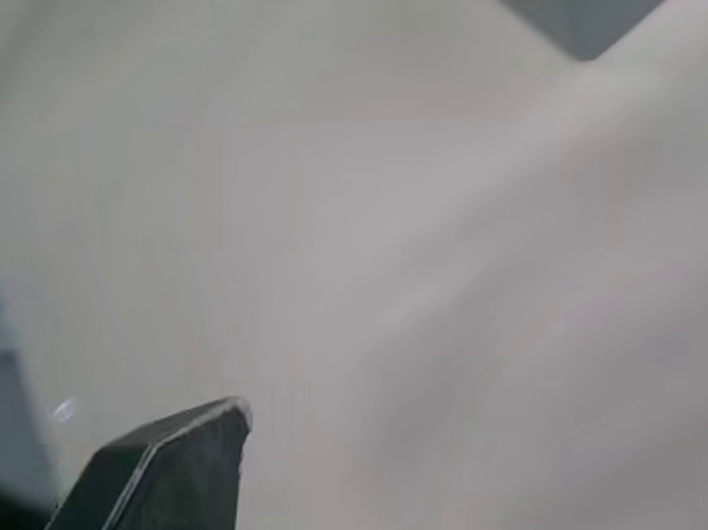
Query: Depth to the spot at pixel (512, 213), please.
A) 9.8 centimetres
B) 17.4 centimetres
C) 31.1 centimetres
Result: B)
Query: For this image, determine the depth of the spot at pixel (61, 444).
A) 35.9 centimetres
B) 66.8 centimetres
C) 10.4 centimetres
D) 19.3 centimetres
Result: D)
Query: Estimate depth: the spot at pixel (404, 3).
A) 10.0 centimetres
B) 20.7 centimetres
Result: B)
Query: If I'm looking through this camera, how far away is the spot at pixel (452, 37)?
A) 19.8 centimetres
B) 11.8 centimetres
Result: A)
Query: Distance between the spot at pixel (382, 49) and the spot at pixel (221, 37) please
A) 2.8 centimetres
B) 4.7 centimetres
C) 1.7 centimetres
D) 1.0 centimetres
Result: B)
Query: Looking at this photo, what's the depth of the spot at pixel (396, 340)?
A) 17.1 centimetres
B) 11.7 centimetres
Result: A)
